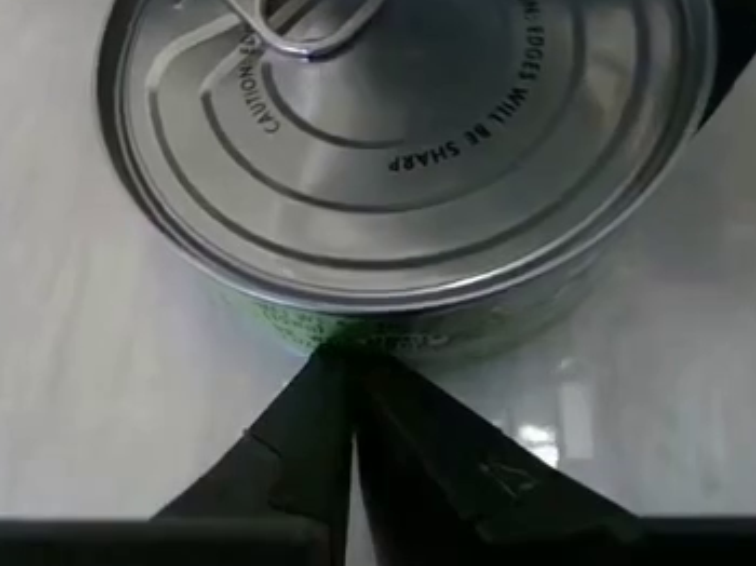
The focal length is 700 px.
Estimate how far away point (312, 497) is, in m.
0.06
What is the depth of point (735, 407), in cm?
10.7
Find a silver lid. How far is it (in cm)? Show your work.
Pixel: (379, 169)
Edge pixels: (100, 84), (707, 84)
Apparent span = 707 - 100 = 607 px
True span ≈ 8.5 cm
Depth = focal length · true span / apparent span = 700 · 8.5 / 607 = 9.8 cm
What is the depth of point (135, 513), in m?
0.12
